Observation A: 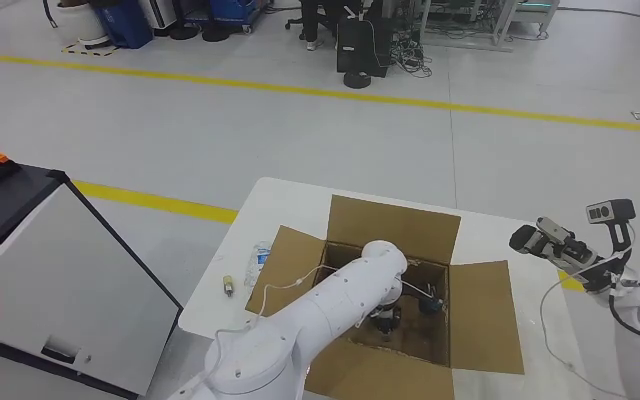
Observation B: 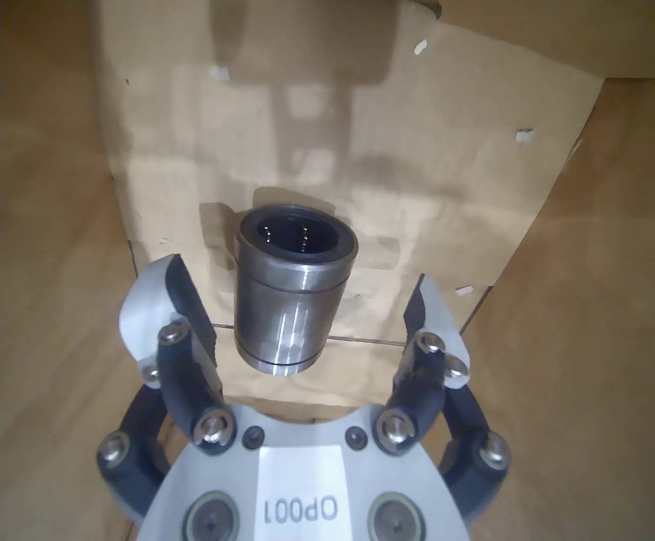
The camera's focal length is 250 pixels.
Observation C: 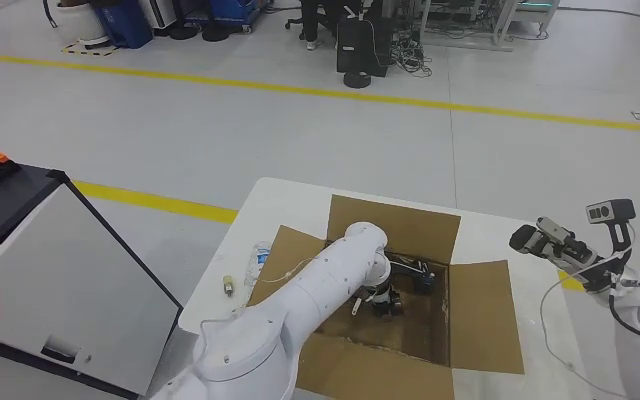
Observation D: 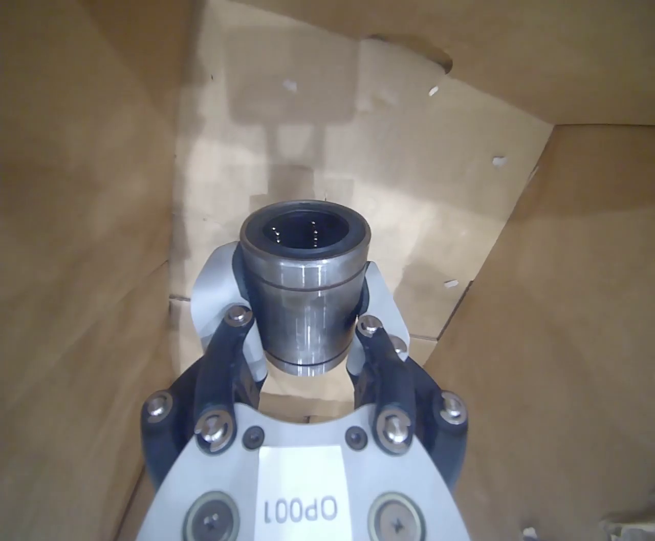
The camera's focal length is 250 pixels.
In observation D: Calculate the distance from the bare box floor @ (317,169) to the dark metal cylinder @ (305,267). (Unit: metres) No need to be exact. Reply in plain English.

The Euclidean distance from the bare box floor @ (317,169) to the dark metal cylinder @ (305,267) measures 0.08 m.

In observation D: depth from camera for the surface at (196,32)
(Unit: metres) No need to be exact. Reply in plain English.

The surface at (196,32) has a depth from the camera of 0.11 m.

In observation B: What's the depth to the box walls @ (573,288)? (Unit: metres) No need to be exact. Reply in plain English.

The distance from the camera to the box walls @ (573,288) comes out to 0.10 m.

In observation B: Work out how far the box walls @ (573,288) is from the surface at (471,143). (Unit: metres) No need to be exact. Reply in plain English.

The direct distance between the box walls @ (573,288) and the surface at (471,143) works out to 0.08 m.

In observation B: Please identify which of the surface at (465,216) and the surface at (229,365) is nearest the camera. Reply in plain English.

Between the surface at (465,216) and the surface at (229,365), the lens is nearest to the surface at (465,216).

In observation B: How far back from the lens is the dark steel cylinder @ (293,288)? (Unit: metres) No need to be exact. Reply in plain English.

The camera sees the dark steel cylinder @ (293,288) at a depth of 0.09 m.

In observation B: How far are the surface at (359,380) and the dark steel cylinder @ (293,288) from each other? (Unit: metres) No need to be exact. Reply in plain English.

The surface at (359,380) and the dark steel cylinder @ (293,288) sit about 0.16 m from each other.

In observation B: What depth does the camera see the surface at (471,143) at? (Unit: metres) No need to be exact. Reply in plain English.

The z-distance from the camera to the surface at (471,143) is 0.11 m.

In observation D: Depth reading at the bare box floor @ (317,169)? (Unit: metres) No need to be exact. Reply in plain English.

From the lens, the bare box floor @ (317,169) is about 0.15 m away.

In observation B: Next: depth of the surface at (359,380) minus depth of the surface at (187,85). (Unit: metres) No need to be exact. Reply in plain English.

The surface at (359,380) is more remote from the camera than the surface at (187,85) by 0.11 m.

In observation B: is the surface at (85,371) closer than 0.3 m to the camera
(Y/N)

Y

